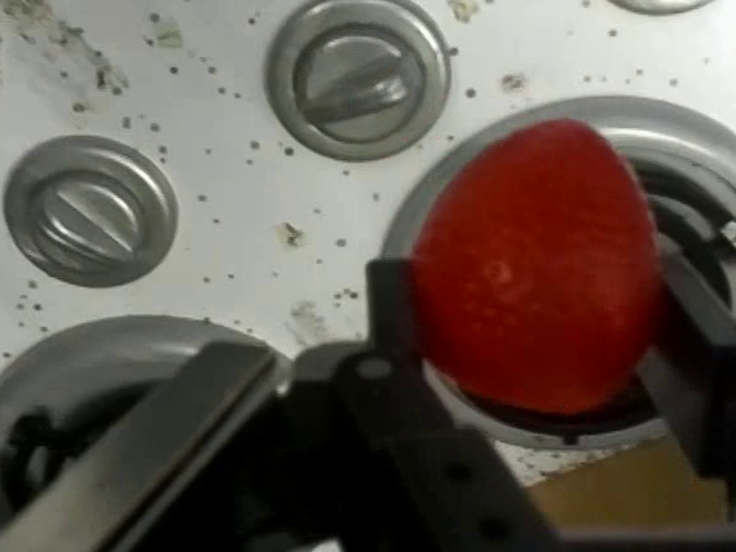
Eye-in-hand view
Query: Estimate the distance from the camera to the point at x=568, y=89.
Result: Its depth is about 28.3 centimetres.
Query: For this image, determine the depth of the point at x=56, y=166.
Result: 29.5 centimetres, roughly.
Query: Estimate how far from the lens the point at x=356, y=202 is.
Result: Around 30.3 centimetres.
